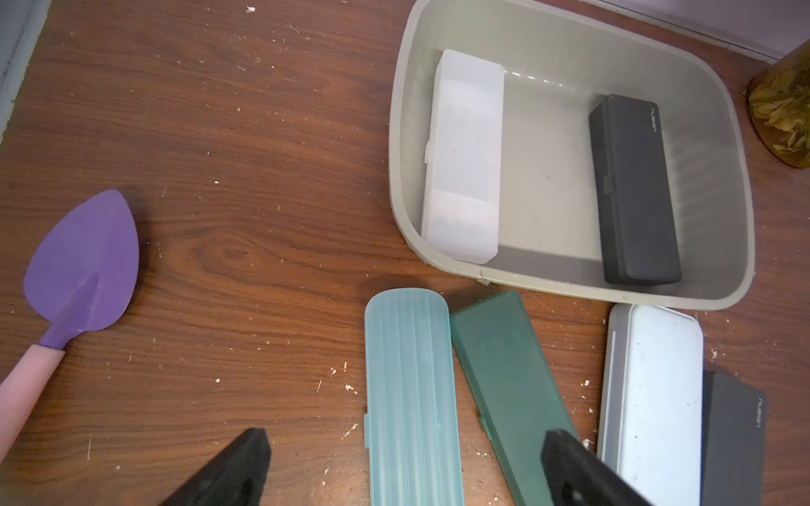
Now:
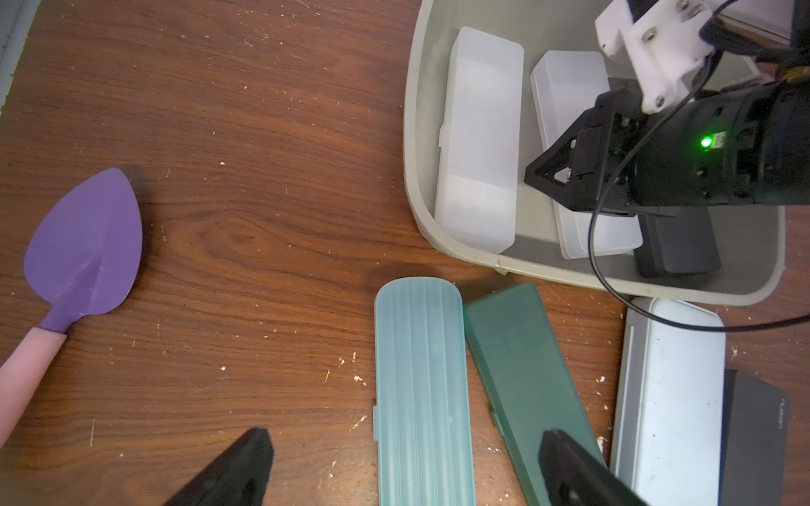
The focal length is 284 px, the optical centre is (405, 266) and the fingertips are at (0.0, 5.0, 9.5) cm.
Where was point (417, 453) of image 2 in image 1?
[407, 459]
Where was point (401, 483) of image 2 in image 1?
[391, 489]
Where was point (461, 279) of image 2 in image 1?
[448, 289]
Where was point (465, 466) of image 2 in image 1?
[454, 471]
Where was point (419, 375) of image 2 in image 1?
[408, 383]
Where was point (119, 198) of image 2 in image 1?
[117, 218]
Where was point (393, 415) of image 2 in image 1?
[384, 422]
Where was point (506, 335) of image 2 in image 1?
[491, 342]
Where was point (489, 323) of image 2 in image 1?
[475, 331]
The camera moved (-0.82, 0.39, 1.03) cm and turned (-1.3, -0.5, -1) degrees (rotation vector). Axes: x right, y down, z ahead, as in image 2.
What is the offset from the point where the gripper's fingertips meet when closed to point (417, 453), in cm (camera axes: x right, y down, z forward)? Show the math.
Same point in image 1: (407, 459)
Lens distortion: small
Without the rotation = (407, 459) rotated by (1.3, 0.5, 1) degrees = (406, 450)
Disparity in x = 406 - 417 = -11 px
Pixels from centre = 406 - 405 = 1 px
Depth = (focal length · move right - pixels from centre · move ahead) / disparity = (284 · (-0.82) - 1 · 1.03) / (-11) = (-232.88 - 1.03) / (-11) = -233.91 / (-11) = 21.3 cm
Right of the camera ≈ 0.9 cm
Down from the camera ≈ 13.1 cm
From the fingertips = (right, down, depth) - fingertips = (0.9, 13.1, 21.3) - (0.0, 5.0, 9.5) = (0.9, 8.1, 11.8) cm
Between the fingers? no
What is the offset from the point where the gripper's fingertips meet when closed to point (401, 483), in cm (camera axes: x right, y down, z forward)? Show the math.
Same point in image 1: (391, 489)
Lens distortion: small, but non-square pixels can throw off triangulation
Estimated depth ≈ 21.7 cm
Right of the camera ≈ -0.3 cm
Down from the camera ≈ 15.5 cm
From the fingertips = (right, down, depth) - fingertips = (-0.3, 15.5, 21.7) - (0.0, 5.0, 9.5) = (-0.3, 10.5, 12.2) cm
Between the fingers? no
